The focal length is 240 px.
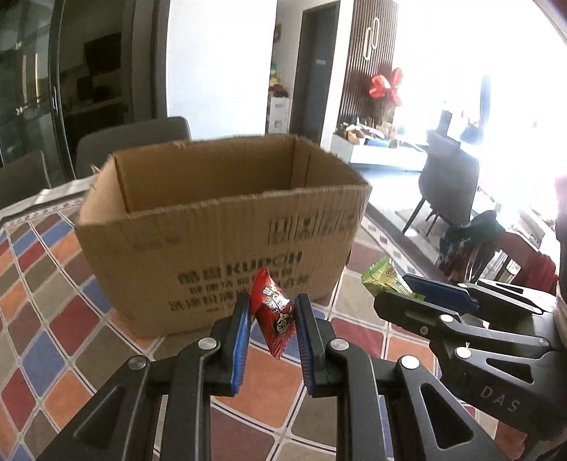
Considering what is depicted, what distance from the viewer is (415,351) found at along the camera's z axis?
8.69 inches

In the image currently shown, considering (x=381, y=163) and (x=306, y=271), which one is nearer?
(x=306, y=271)

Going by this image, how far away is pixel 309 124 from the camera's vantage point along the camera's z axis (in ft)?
10.192

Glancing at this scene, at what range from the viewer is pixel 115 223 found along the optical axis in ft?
0.379

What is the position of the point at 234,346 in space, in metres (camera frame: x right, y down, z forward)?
(-0.017, 0.042, 0.076)

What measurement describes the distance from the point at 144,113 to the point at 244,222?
1.487 meters

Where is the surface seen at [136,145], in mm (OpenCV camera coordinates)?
(-413, -249, 545)

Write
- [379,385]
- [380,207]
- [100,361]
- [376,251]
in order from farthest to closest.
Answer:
[380,207] → [376,251] → [100,361] → [379,385]

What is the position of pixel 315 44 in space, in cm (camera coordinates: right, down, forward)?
(47.9, -257.7, 248.2)

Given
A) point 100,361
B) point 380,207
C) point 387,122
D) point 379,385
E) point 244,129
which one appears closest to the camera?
point 379,385

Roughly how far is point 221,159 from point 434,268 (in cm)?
37.0

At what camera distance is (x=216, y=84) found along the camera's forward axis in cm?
110.5

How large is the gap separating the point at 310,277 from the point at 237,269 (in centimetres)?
8.1

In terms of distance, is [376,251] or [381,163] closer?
[376,251]

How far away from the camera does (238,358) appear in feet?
0.241

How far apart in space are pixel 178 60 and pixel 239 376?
1.395m

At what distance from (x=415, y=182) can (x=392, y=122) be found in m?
0.811

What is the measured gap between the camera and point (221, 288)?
0.188 metres

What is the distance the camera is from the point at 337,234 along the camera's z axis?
7.92 inches

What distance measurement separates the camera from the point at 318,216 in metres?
0.178

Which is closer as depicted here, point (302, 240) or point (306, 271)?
point (302, 240)

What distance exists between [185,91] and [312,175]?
1193mm

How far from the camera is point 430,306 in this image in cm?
10.6
